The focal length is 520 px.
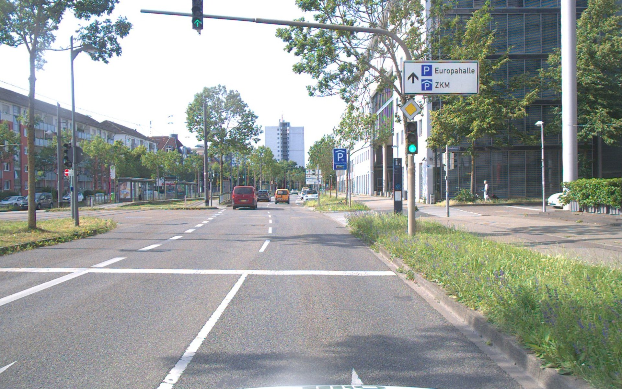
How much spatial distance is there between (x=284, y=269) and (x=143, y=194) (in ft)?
179

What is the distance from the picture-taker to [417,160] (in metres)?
45.3

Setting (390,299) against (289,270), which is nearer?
(390,299)

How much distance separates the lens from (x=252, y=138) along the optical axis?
176 ft

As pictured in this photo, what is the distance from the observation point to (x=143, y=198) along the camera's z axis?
201 ft

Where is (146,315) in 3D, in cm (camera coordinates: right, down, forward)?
(-209, 146, 644)

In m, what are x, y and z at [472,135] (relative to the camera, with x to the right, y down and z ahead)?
(10.45, -3.51, 34.93)

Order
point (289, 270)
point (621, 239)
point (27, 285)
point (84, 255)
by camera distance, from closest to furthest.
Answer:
point (27, 285) → point (289, 270) → point (84, 255) → point (621, 239)

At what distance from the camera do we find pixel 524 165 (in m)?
41.8

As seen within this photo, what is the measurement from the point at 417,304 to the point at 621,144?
138ft

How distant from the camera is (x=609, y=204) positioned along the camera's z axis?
20429 mm

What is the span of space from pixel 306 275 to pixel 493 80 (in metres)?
31.1

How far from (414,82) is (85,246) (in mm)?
9775

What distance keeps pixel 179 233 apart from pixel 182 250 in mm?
5240

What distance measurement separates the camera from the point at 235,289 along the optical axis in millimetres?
8207

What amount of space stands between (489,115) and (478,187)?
25.9ft

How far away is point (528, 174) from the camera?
41755mm

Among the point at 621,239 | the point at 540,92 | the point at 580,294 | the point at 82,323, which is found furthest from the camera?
the point at 540,92

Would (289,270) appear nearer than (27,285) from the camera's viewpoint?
No

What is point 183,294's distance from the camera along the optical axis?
7.75m

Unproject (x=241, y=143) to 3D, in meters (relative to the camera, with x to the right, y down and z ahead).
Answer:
(-7.74, -4.72, 54.56)

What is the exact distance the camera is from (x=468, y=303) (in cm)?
657

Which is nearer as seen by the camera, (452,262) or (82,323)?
(82,323)
